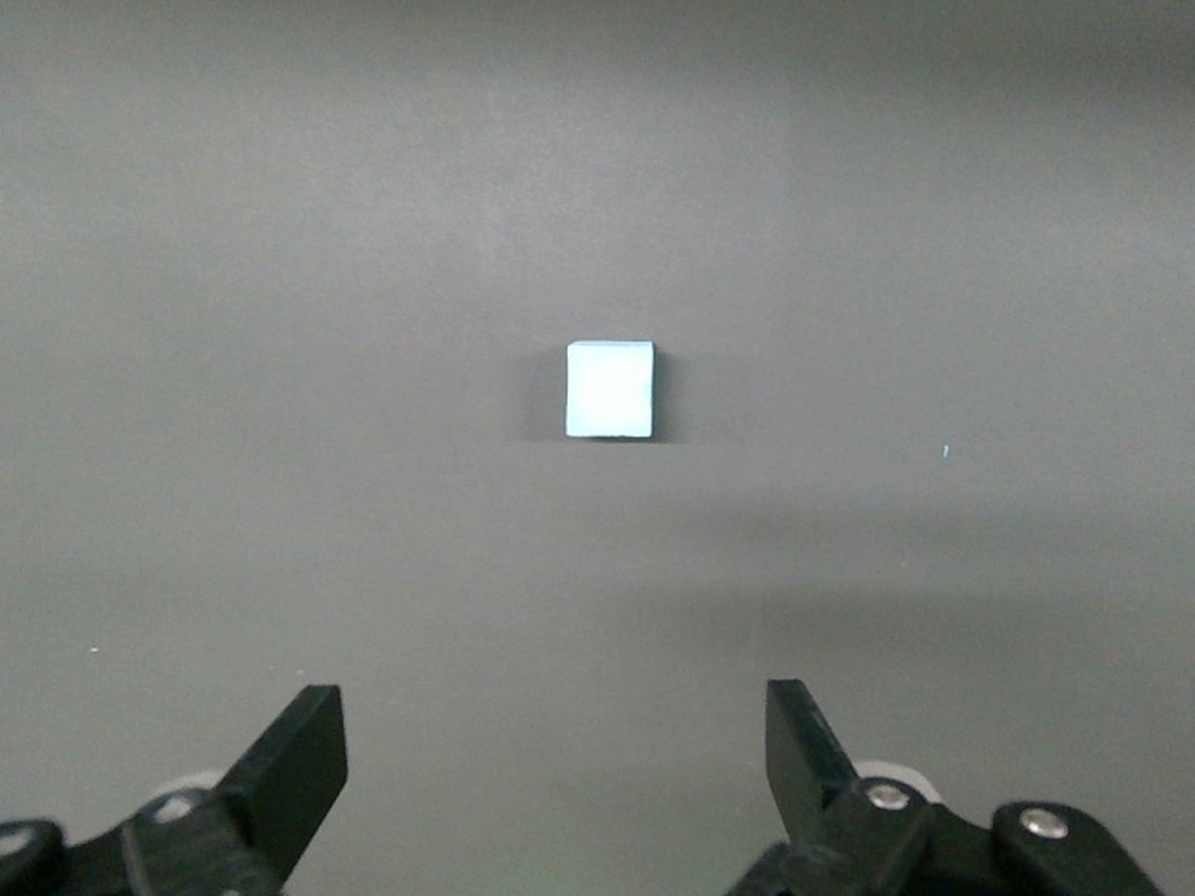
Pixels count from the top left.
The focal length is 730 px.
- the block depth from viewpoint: 0.51 m
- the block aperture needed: 0.06 m
